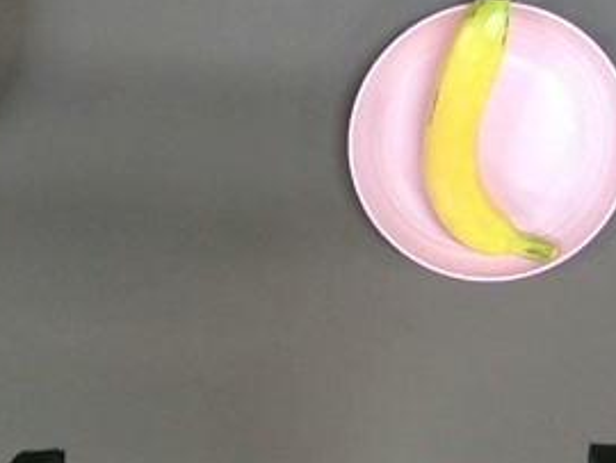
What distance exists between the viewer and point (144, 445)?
28.22 inches

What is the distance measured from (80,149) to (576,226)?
358 mm

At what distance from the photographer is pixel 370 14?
0.600 metres

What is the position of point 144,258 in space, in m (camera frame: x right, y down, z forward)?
(-0.119, 0.019, 0.670)

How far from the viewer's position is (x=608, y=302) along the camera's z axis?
2.117 ft

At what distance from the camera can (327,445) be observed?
2.304 ft

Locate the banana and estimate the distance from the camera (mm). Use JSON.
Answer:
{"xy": [462, 135], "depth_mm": 585}

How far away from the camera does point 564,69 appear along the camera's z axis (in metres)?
0.587

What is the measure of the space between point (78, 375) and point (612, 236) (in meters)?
0.415

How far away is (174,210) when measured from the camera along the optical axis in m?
0.657

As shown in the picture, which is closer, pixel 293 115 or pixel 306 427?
pixel 293 115

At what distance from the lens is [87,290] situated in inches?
26.86

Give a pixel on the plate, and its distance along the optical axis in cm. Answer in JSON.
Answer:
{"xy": [576, 137], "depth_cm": 60.2}

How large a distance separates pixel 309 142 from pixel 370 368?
17.9 cm

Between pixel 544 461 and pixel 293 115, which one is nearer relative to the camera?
pixel 293 115

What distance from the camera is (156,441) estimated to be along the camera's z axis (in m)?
0.715

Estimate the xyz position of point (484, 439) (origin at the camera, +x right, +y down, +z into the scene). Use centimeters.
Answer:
(13.7, 15.9, 68.8)

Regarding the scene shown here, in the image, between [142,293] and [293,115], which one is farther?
[142,293]

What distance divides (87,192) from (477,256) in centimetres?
28.6
